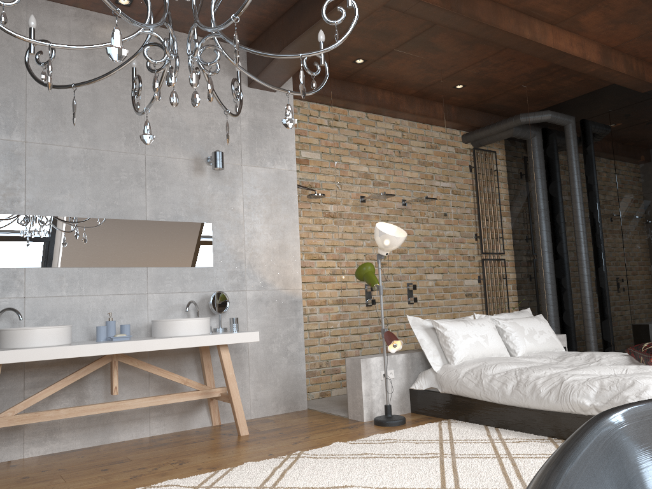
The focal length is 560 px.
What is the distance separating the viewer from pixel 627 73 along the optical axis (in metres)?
5.81

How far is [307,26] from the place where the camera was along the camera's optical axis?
4.39 meters

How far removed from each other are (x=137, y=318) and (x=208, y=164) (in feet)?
4.69

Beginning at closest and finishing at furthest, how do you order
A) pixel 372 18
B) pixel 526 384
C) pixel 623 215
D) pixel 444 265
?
1. pixel 526 384
2. pixel 372 18
3. pixel 444 265
4. pixel 623 215

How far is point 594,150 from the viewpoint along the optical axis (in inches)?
269

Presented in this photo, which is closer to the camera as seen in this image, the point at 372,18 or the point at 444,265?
the point at 372,18

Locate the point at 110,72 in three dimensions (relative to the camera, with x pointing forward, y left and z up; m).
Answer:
(2.46, 0.94, 0.75)

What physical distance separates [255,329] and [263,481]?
201 cm

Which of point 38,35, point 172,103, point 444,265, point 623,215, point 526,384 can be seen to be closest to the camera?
point 172,103

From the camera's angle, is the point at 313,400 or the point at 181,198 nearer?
the point at 181,198

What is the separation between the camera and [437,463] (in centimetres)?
322

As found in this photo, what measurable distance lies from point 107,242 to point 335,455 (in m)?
2.35

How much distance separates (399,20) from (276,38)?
1.09m

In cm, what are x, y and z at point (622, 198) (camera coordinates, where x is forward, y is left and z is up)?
(655, -344, 54)

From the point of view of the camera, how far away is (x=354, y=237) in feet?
16.1

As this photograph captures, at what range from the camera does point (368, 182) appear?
200 inches

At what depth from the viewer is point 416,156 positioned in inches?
215

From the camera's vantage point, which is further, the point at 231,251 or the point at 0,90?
the point at 231,251

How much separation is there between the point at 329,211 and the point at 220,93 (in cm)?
175

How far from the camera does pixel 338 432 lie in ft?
13.7

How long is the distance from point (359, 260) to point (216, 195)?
136 centimetres

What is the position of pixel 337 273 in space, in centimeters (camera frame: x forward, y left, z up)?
(606, -12, -31)

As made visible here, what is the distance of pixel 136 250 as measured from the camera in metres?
4.47
